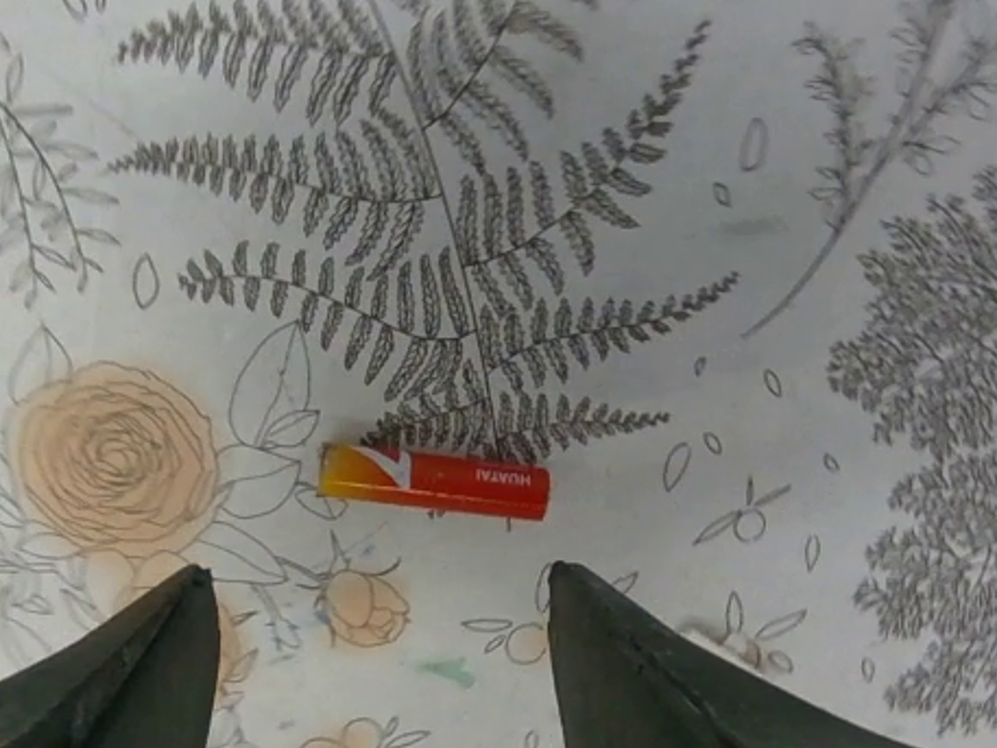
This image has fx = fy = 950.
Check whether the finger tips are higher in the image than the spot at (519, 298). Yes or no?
No
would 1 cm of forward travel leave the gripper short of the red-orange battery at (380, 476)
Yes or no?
Yes
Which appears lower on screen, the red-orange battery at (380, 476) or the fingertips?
The fingertips
